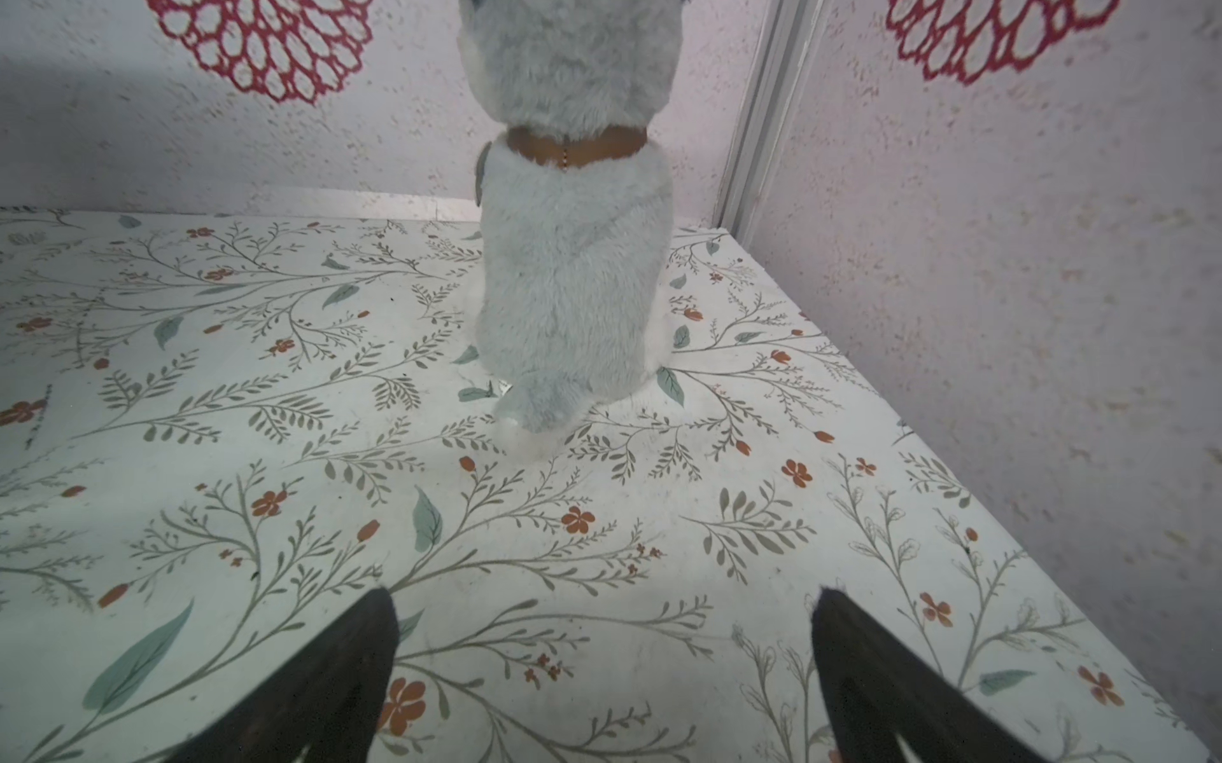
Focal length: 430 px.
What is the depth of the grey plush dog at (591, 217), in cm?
23.2
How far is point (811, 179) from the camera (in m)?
0.42
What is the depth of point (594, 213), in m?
0.21
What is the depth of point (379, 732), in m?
0.14
